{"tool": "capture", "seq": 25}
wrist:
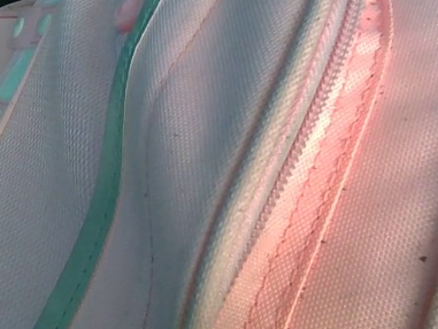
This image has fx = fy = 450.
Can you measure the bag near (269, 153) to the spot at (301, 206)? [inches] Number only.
0.8
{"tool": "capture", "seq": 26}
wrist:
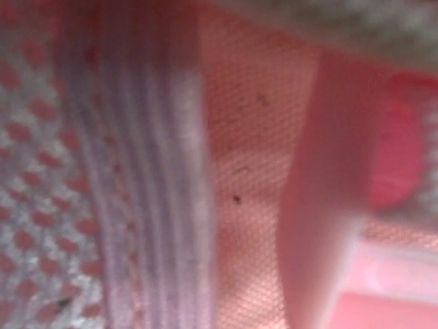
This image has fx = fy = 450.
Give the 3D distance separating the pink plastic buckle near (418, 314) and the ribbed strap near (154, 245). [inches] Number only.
1.6
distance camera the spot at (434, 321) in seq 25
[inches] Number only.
3.5
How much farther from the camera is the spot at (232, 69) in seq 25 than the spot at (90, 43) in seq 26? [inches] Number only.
2.1
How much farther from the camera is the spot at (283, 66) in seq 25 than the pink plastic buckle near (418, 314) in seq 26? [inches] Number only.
1.2
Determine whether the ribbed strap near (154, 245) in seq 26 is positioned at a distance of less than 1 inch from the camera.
No
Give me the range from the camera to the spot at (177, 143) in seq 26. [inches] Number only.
2.2
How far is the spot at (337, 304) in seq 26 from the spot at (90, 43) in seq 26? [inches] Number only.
2.0
